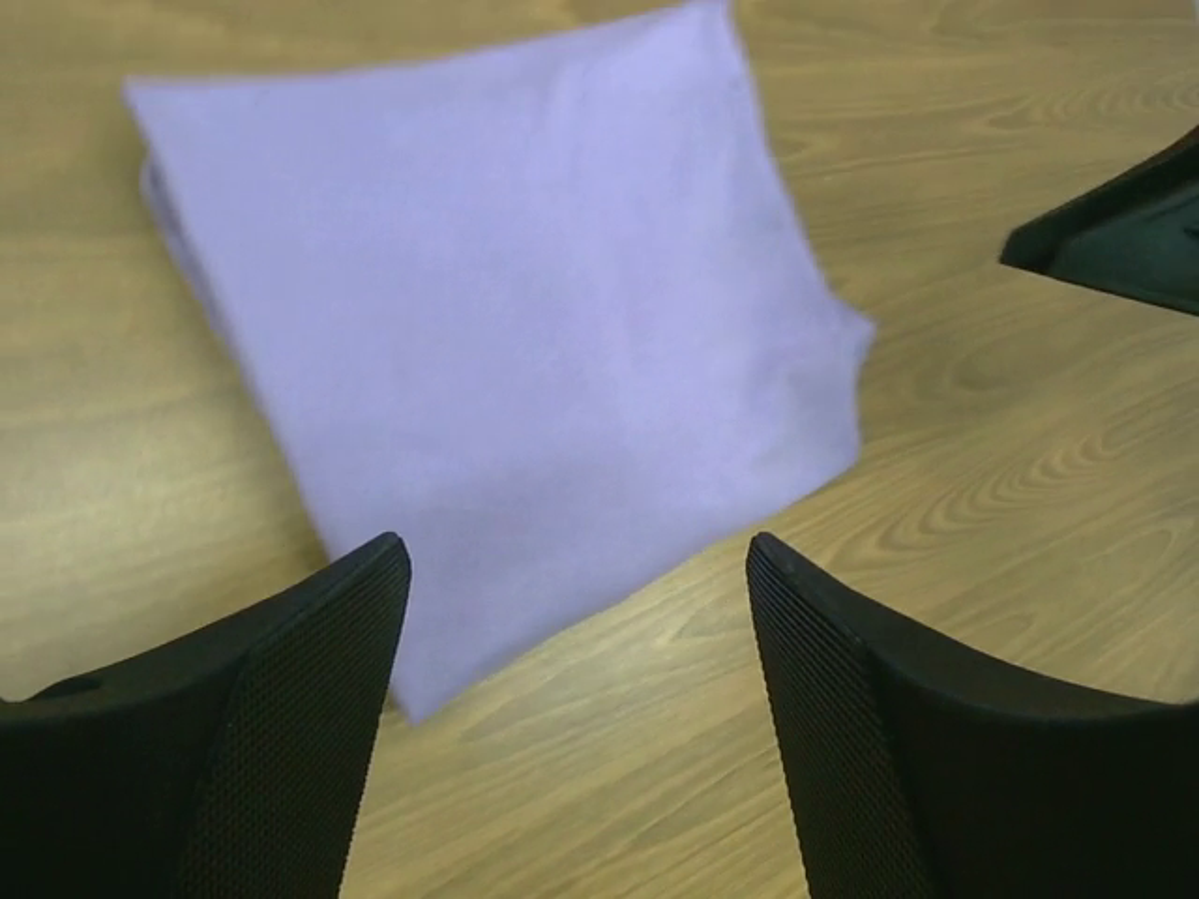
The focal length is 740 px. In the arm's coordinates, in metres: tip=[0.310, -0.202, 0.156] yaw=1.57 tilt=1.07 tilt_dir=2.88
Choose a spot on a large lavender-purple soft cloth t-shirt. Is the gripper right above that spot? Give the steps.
Large lavender-purple soft cloth t-shirt: at (534, 328)
Going straight down, the gripper lands at: (436, 554)
Gap right in the picture ≈ 0.039 m
Gap up in the picture ≈ 0.090 m
Picture right, in the arm's axes = (cos(yaw), sin(yaw)) = (cos(1.57), sin(1.57)) = (0.001, 1.000)
Picture up, in the arm's axes = (-sin(yaw), cos(yaw)) = (-1.000, 0.001)
Move = gap right * picture right + gap up * picture up = 0.039 * (0.001, 1.000) + 0.090 * (-1.000, 0.001) = (-0.090, 0.039) m
Goal = tip + move = (0.310, -0.202) + (-0.090, 0.039) = (0.220, -0.163) m
Length of the move = sqrt((-0.090)^2 + 0.039^2) = 0.098 m
Lined up (within 0.02 m)? 0.098 >= 0.02, so no
